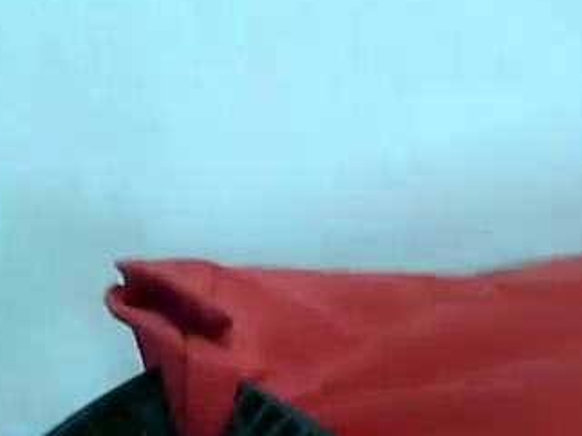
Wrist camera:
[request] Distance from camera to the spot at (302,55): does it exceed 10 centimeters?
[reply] Yes
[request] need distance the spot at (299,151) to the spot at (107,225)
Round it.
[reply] 6 centimeters
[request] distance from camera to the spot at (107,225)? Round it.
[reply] 22 centimeters
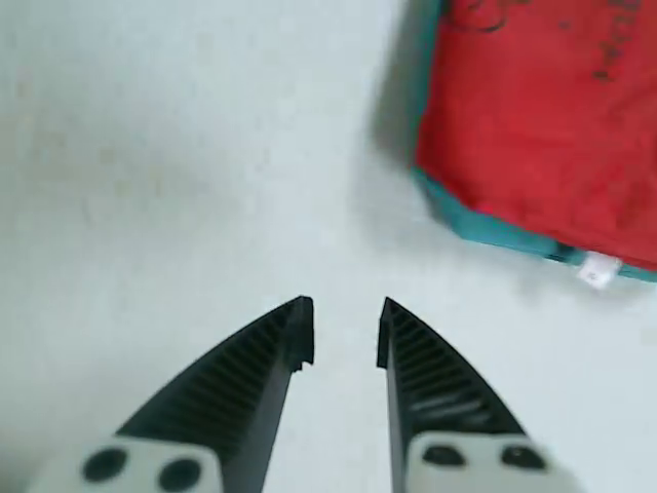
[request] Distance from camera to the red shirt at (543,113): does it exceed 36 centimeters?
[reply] No
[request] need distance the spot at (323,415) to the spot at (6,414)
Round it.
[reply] 14 centimeters
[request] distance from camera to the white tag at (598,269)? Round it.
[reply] 23 centimeters
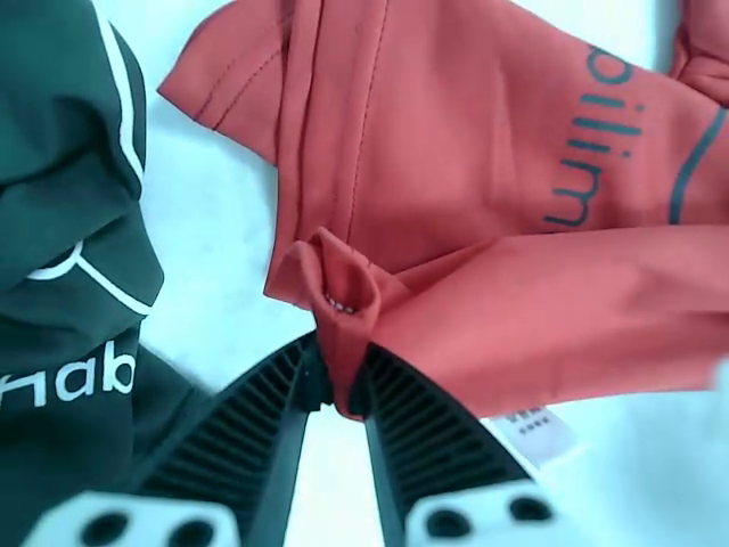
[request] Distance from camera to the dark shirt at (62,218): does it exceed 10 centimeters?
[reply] Yes
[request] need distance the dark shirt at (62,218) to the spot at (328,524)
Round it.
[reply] 14 centimeters
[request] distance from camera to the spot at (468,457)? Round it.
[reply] 9 centimeters
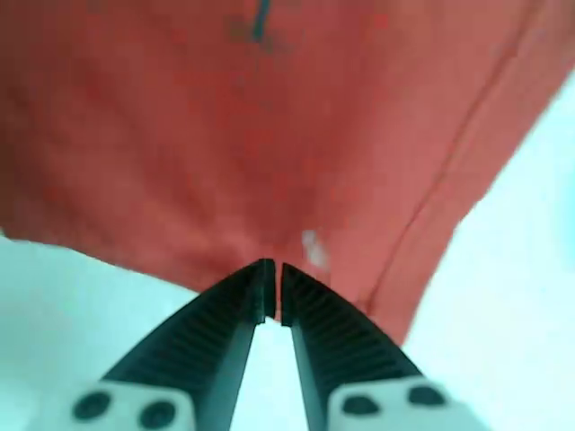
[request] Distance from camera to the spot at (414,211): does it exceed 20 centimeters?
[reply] No
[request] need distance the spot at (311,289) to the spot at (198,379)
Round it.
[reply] 4 centimeters
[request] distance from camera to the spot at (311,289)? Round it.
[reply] 12 centimeters
